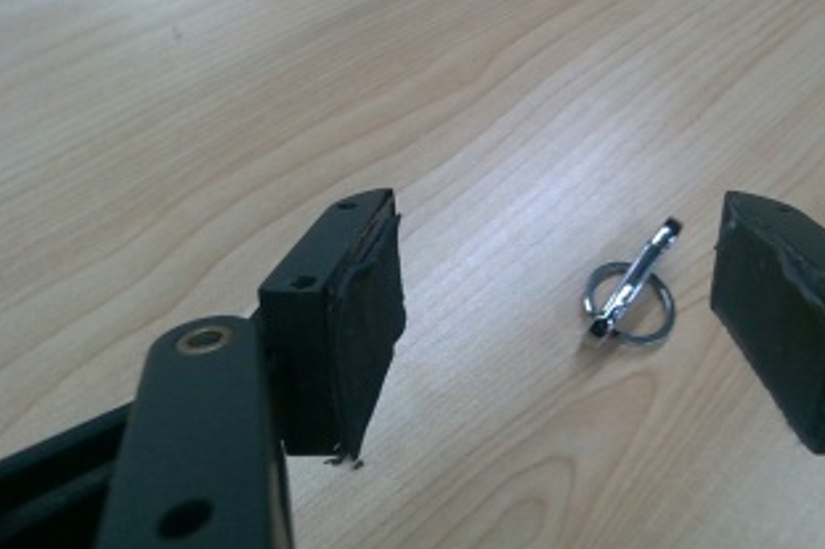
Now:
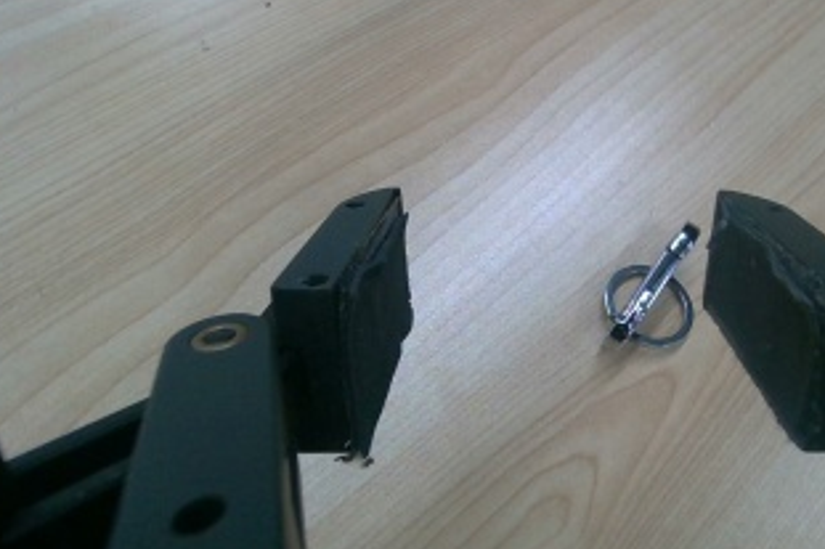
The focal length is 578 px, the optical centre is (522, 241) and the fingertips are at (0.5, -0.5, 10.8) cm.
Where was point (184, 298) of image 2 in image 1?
[142, 289]
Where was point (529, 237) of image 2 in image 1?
[507, 232]
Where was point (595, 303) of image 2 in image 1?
[575, 300]
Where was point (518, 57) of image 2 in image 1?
[500, 52]
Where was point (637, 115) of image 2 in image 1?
[620, 112]
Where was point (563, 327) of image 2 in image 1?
[541, 324]
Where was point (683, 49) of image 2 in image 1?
[666, 48]
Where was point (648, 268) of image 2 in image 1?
[629, 265]
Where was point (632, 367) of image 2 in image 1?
[612, 365]
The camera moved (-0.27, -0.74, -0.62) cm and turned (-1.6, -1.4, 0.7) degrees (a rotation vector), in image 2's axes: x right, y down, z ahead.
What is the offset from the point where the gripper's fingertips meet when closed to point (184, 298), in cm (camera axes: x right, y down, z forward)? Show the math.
Same point in image 1: (142, 289)
Lens distortion: small
Corrected for the turn = (142, 289) rotated by (1.6, 1.4, -0.7) degrees = (163, 277)
Shift in x = 163 − 184 = -21 px
Pixels from centre = 163 − 522 = -359 px
Depth = (focal length × move right − pixels from centre × move ahead) ÷ shift = (578 × (-0.27) − (-359) × (-0.62)) ÷ (-21) = (-156.06 − 222.58) ÷ (-21) = -378.64 ÷ (-21) = 18.0 cm
Right of the camera = (x − centre x) × depth ÷ focal length = (184 − 522) × 18.0 ÷ 578 = -10.5 cm
Down from the camera = (y − centre y) × depth ÷ focal length = (298 − 241) × 18.0 ÷ 578 = 1.8 cm
From the fingertips = (right, down, depth) − fingertips = (-10.5, 1.8, 18.0) − (0.5, -0.5, 10.8) = (-11.0, 2.3, 7.2) cm
Between the fingers? no
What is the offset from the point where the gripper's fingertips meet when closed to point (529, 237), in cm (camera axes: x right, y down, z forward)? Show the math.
Same point in image 1: (507, 232)
Lens distortion: small
Corrected for the turn = (507, 232) rotated by (1.6, 1.4, -0.7) degrees = (521, 216)
Shift in y = 216 − 237 = -21 px
Pixels from centre = 216 − 241 = -25 px
Depth = (focal length × move down − pixels from centre × move ahead) ÷ shift = (578 × (-0.74) − (-25) × (-0.62)) ÷ (-21) = (-427.72 − 15.5) ÷ (-21) = -443.22 ÷ (-21) = 21.1 cm
Right of the camera = (x − centre x) × depth ÷ focal length = (529 − 522) × 21.1 ÷ 578 = 0.3 cm
Down from the camera = (y − centre y) × depth ÷ focal length = (237 − 241) × 21.1 ÷ 578 = -0.1 cm
From the fingertips = (right, down, depth) − fingertips = (0.3, -0.1, 21.1) − (0.5, -0.5, 10.8) = (-0.2, 0.4, 10.3) cm
Between the fingers? no
